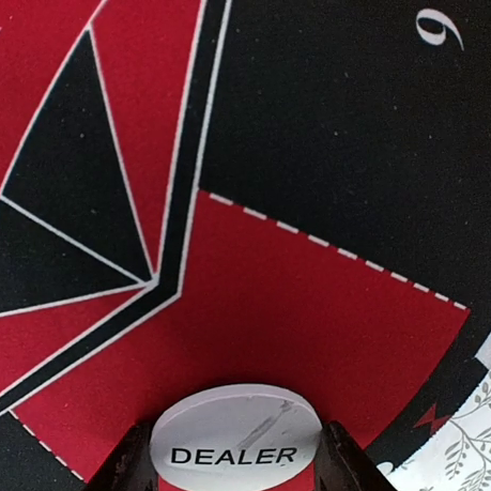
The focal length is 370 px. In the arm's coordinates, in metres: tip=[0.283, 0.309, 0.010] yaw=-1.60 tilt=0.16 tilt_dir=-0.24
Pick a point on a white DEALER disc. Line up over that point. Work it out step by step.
White DEALER disc: pixel (233, 439)
Where the gripper would land: (236, 441)
Gap right in the picture ≈ -0.001 m
Gap up in the picture ≈ 0.006 m
Picture right, in the arm's axes = (cos(yaw), sin(yaw)) = (cos(-1.60), sin(-1.60)) = (-0.029, -1.000)
Picture up, in the arm's axes = (-sin(yaw), cos(yaw)) = (1.000, -0.029)
Move = gap right * picture right + gap up * picture up = -0.001 * (-0.029, -1.000) + 0.006 * (1.000, -0.029) = (0.006, 0.001) m
Target = tip + move = (0.283, 0.309) + (0.006, 0.001) = (0.289, 0.310) m
Length of the move = sqrt(0.006^2 + 0.001^2) = 0.006 m
Lined up already (within 0.02 m)? 0.006 < 0.02, so yes
